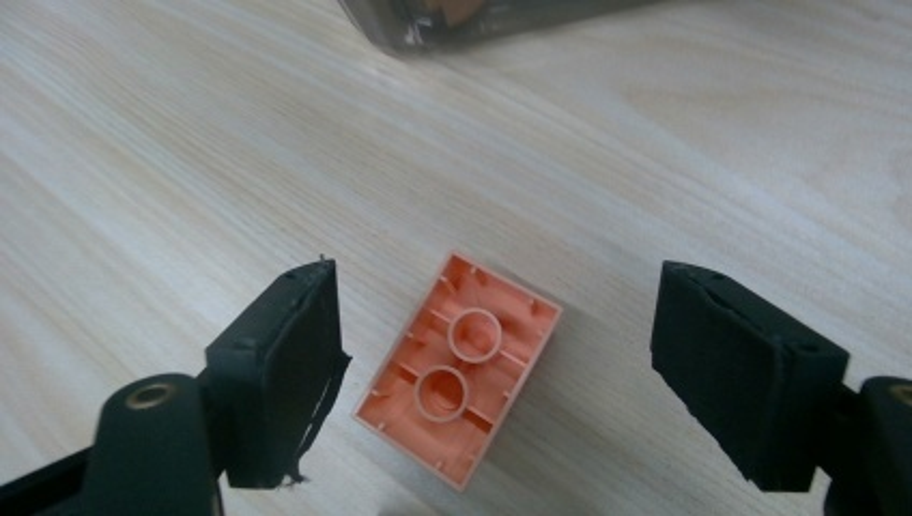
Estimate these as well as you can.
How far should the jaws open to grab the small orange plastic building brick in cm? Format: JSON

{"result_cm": 3.1}

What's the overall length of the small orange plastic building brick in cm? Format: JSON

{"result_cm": 4.7}

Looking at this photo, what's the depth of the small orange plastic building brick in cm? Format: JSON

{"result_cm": 11.5}

